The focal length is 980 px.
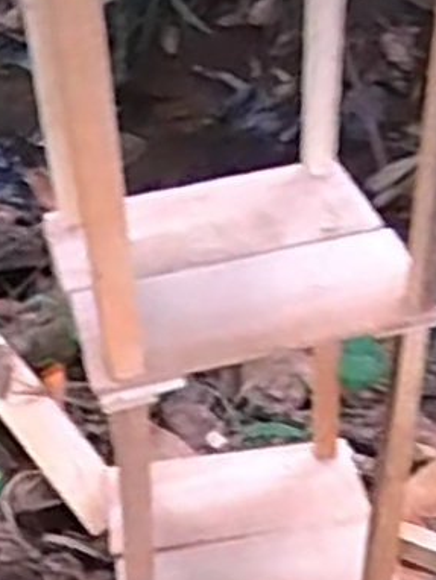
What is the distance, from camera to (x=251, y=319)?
67.1 centimetres

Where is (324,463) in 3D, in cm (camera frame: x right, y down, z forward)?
(10.8, 17.6, 98.9)

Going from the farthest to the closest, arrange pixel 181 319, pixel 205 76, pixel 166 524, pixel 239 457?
1. pixel 205 76
2. pixel 239 457
3. pixel 166 524
4. pixel 181 319

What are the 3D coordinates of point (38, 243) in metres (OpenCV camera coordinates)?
(-0.254, -0.066, 1.385)

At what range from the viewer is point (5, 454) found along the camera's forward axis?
3.367 ft

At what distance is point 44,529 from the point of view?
0.96 meters

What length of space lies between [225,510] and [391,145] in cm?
128.3

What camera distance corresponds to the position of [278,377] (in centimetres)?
116.9

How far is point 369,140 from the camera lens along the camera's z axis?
2.03m

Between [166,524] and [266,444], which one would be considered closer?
[166,524]

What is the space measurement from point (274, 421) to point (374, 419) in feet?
0.39

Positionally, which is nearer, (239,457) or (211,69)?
(239,457)

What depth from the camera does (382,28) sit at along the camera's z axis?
87.86 inches

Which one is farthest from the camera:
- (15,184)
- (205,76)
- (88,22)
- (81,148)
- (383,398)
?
(205,76)

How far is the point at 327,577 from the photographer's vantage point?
0.88 m

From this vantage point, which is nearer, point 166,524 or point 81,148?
point 81,148

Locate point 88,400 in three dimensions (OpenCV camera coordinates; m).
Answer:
(-0.141, 0.120, 1.069)

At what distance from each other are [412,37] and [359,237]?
160.0 cm

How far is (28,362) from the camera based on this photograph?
1.11 m

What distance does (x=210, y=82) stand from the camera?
229.3 centimetres

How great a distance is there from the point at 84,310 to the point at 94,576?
34.4 cm

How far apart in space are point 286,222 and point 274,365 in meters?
0.45

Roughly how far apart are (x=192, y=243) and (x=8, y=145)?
4.953ft
